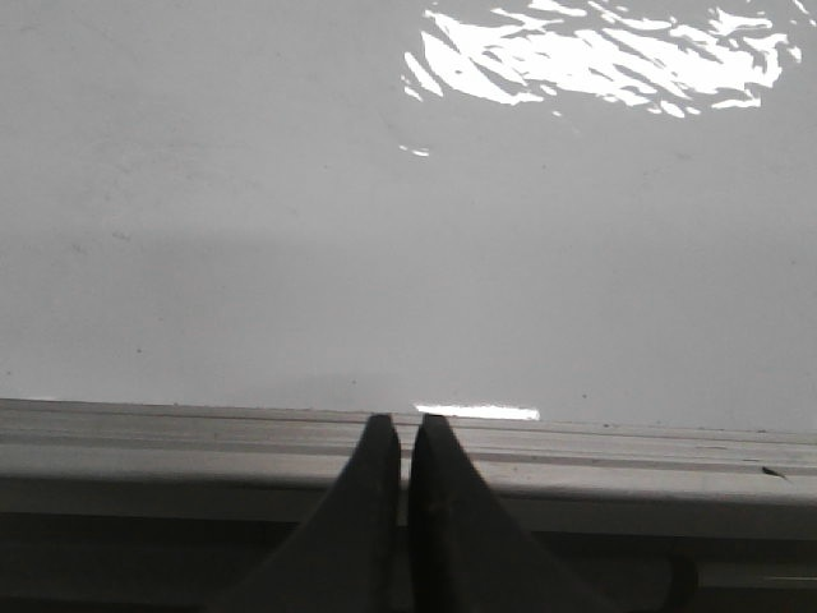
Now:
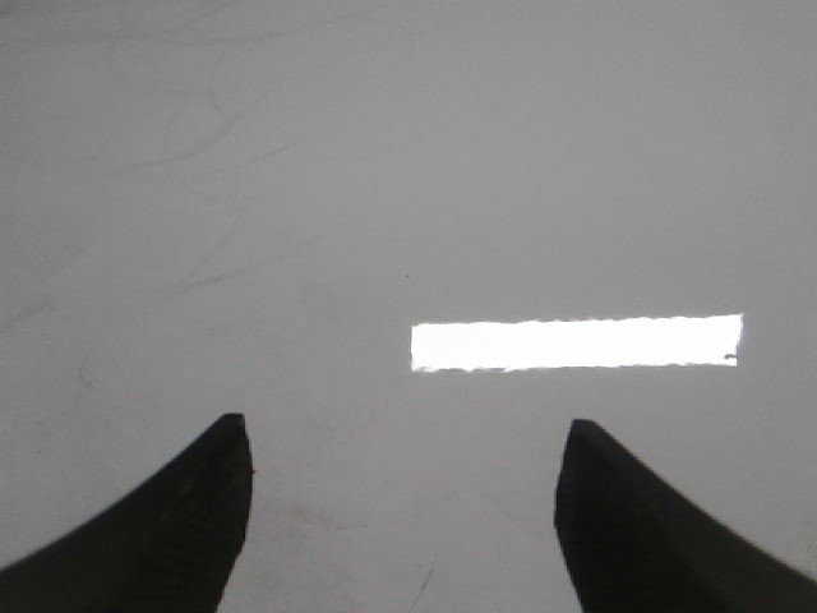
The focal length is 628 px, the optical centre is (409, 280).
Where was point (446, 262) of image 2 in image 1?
out of view
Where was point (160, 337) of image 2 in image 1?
out of view
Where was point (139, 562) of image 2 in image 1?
on the gripper
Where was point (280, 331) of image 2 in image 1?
out of view
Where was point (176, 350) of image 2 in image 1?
out of view
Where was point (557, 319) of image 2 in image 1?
out of view
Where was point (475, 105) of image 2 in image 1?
out of view
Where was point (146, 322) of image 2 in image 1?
out of view
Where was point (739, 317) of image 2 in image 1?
out of view
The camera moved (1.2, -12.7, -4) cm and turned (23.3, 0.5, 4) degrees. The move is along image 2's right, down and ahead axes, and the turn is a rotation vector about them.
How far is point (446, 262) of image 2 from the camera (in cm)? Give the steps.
Match in image 1: out of view, so can't triangulate
Depth ≈ 32.0 cm
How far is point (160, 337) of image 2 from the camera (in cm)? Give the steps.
Match in image 1: out of view, so can't triangulate
Depth ≈ 29.5 cm
